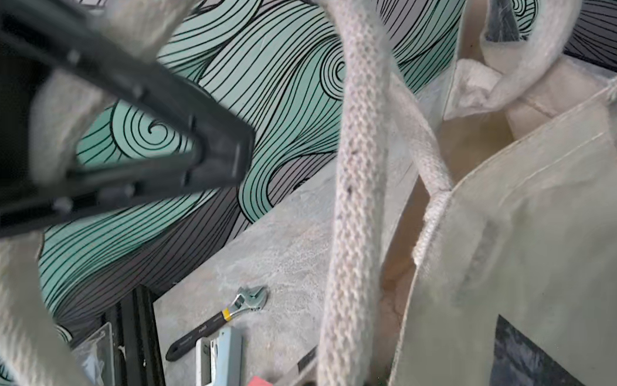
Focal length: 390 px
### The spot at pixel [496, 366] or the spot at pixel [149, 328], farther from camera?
The spot at pixel [149, 328]

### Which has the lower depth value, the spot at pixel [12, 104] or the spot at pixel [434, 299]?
The spot at pixel [12, 104]

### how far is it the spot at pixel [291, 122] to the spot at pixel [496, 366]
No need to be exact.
517 millimetres

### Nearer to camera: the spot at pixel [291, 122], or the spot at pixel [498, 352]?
The spot at pixel [498, 352]

